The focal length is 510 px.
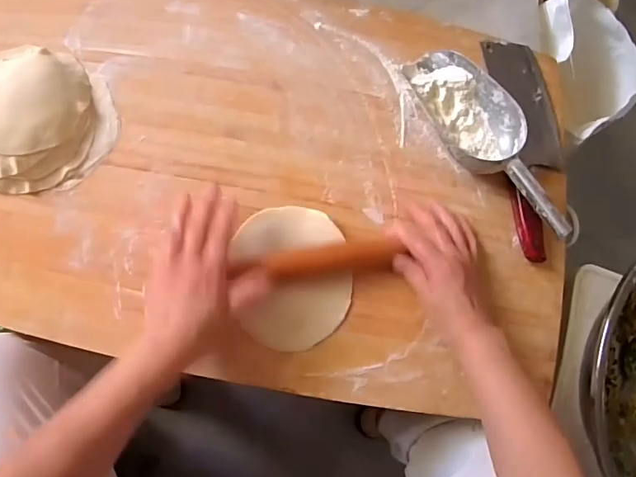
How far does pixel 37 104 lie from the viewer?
0.49 metres

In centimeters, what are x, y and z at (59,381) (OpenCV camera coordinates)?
(-27.5, 15.7, 48.1)

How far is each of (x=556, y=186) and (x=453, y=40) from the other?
9.16 inches

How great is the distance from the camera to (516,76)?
2.069ft

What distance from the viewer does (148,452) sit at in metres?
0.87

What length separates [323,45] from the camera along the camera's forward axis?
60.3cm

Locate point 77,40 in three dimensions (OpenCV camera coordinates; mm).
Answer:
(-298, -256, 559)

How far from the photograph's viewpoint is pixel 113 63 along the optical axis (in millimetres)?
559

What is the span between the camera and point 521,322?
558 mm

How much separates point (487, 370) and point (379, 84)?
1.161 feet

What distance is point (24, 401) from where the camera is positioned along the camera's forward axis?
1.332 ft

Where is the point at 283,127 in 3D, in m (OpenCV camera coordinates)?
(-0.038, -0.125, 0.566)

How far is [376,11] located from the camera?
0.63 m

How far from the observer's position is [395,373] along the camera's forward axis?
0.53 m
